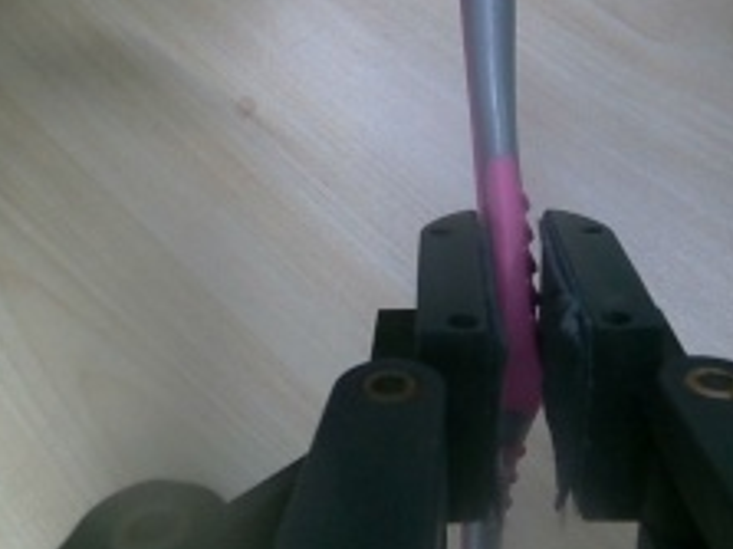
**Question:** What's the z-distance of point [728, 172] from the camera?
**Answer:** 16.3 cm

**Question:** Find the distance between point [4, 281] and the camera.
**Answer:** 21.3 cm

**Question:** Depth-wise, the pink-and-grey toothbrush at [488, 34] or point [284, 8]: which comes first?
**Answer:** the pink-and-grey toothbrush at [488, 34]

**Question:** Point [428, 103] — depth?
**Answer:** 18.8 cm

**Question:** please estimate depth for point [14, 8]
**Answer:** 23.3 cm

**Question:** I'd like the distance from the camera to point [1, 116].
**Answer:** 22.5 cm

